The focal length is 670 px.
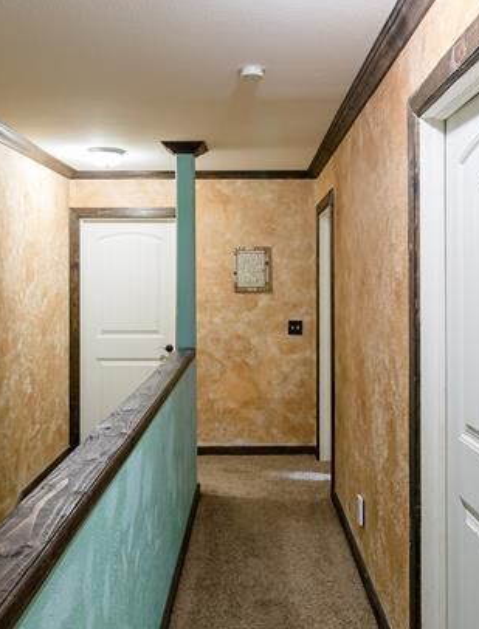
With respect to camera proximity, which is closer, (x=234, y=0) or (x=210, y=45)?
(x=234, y=0)

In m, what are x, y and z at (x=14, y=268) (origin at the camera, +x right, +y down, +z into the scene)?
(-1.43, -0.28, 4.29)

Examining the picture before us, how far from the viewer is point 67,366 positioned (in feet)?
17.5

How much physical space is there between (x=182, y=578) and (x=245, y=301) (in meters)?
2.69

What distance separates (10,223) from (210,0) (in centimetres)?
238

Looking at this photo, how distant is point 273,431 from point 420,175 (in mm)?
3587

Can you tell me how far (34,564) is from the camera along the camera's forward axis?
3.09 feet

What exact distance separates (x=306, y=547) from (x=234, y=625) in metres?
0.90

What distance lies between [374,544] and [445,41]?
1.94 m

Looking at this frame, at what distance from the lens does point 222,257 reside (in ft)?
17.6

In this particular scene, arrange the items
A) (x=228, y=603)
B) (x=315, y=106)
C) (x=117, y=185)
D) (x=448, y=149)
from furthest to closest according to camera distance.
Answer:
(x=117, y=185) → (x=315, y=106) → (x=228, y=603) → (x=448, y=149)

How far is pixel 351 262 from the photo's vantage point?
3.46 m

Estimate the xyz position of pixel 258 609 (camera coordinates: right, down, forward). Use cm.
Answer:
(8, 125, 274)

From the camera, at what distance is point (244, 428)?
533 centimetres

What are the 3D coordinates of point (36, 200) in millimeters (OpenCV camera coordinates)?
(-1408, -781, 4690)

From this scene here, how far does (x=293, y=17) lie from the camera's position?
2.38 metres

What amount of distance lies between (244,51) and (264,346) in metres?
2.95

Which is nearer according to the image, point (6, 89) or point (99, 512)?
point (99, 512)

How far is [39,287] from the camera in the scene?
15.7ft

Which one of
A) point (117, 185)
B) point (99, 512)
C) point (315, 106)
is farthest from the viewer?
point (117, 185)

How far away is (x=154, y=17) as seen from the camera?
2.39 m

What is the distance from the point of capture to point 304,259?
5338mm

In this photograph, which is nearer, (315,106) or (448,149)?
(448,149)
